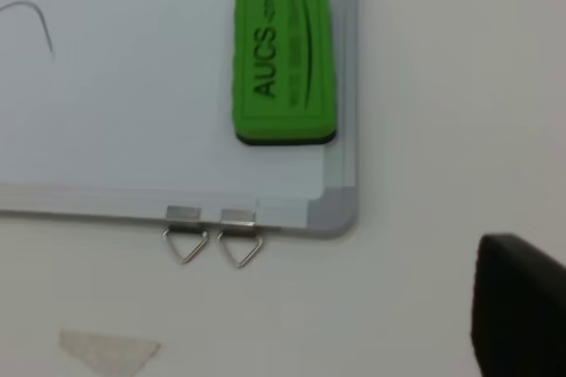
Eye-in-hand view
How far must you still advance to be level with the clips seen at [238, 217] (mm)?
About 241 mm.
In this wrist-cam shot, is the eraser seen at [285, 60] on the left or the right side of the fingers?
Right.
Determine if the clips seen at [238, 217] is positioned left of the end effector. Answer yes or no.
No.
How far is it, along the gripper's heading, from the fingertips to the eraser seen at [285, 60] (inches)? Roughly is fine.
About 12 in.
